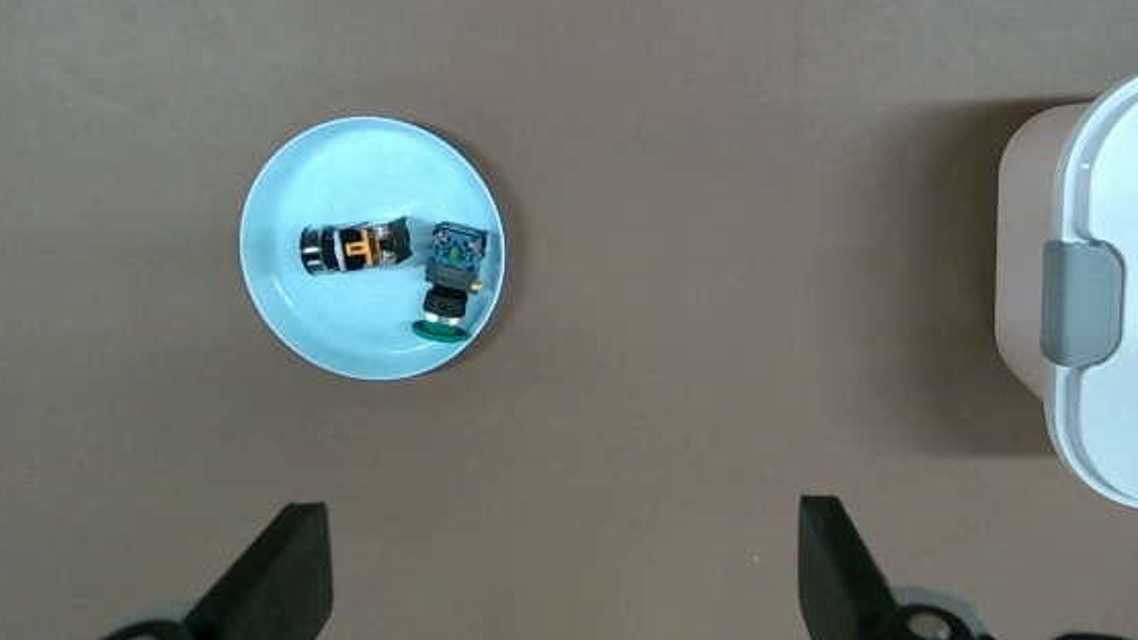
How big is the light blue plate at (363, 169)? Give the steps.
Real span ~ 18.2 cm
Edge pixels: (240, 248), (503, 248)
Apparent span = 503 - 240 = 263 px
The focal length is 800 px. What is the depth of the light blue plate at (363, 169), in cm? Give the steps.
Distance from the camera = focal length * real span / apparent span = 800 * 18.2 / 263 = 55.4 cm
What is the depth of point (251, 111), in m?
0.554
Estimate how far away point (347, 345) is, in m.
0.570
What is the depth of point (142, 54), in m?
0.550
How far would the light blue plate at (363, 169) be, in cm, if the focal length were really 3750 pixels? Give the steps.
Distance from the camera = focal length * real span / apparent span = 3750 * 18.2 / 263 = 259.5 cm
